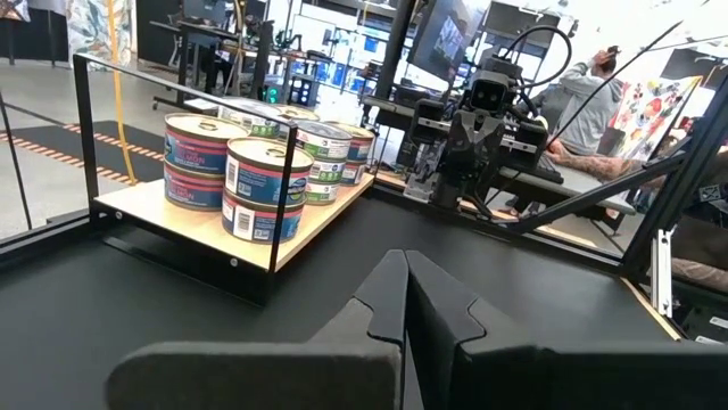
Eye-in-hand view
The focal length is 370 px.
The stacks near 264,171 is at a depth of 34.3 centimetres.
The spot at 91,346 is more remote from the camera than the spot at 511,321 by 19.3 centimetres.
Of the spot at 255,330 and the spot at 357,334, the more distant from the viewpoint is the spot at 255,330.
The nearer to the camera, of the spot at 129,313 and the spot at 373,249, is the spot at 129,313.
